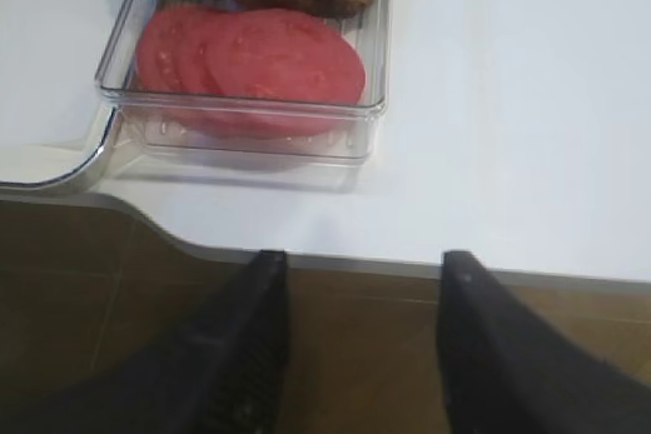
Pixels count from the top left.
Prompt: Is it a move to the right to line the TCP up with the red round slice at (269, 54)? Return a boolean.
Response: false

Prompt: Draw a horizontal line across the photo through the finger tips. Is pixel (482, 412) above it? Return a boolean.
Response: False.

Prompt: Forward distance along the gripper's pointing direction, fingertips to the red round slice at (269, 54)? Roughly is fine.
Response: 0.21 m along the approach axis.

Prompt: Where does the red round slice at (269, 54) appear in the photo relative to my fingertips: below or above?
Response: In the photo, the red round slice at (269, 54) is above the fingertips.

